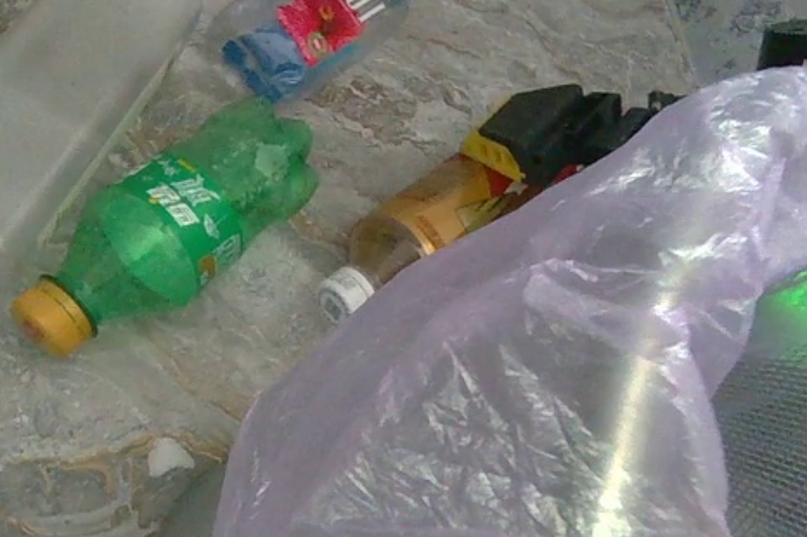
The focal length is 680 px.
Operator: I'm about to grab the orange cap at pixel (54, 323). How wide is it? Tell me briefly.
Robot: About 1.0 in.
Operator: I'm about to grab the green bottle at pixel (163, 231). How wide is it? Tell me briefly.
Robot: About 2.2 in.
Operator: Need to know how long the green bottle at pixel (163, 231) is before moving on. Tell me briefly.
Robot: Looks like 6.3 in.
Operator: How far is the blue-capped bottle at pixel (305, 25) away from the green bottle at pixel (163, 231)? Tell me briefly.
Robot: Close to 5.9 in.
